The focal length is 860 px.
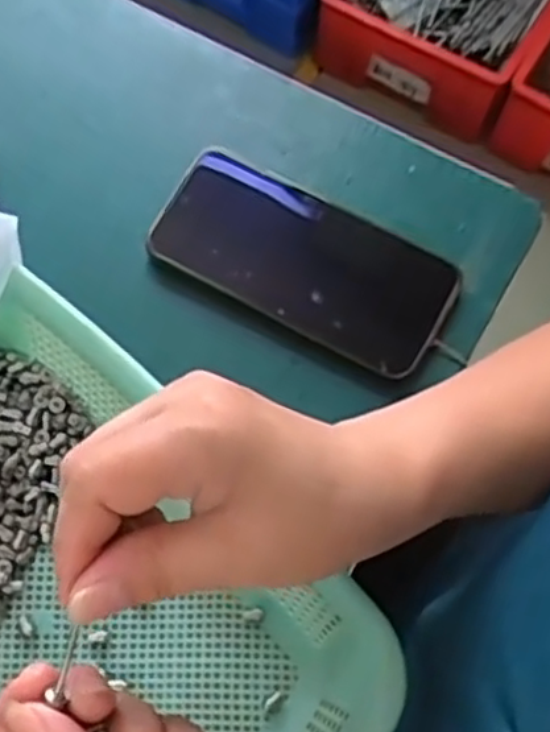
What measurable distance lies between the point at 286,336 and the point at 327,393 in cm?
3.7

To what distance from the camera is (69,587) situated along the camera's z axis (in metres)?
0.257

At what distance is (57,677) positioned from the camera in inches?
10.92

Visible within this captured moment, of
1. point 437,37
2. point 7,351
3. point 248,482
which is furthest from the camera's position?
point 437,37

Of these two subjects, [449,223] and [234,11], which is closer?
[449,223]

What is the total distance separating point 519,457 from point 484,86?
3.632 feet

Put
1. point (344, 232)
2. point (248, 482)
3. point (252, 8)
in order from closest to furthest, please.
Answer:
point (248, 482) → point (344, 232) → point (252, 8)

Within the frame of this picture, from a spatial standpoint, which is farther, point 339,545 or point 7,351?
point 7,351

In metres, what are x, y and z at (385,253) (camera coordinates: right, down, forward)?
(0.058, -0.059, 0.480)

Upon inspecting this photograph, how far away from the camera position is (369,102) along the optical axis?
1.496 meters

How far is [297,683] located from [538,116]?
1.071m

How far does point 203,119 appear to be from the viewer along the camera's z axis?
51.8 cm

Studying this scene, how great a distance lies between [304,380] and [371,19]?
3.334 ft

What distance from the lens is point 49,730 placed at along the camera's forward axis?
0.266 meters

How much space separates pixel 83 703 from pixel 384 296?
10.93 inches

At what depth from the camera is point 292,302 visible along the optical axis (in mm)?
465

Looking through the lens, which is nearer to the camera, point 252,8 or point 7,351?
point 7,351

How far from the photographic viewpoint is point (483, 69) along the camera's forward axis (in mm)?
1306

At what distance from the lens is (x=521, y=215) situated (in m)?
0.505

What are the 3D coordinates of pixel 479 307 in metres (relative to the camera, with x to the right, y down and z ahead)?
(0.109, -0.029, 0.478)

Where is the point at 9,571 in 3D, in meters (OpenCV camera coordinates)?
(-0.129, 0.100, 0.404)

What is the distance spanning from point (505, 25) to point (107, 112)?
961 millimetres

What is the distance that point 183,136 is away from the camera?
20.35 inches
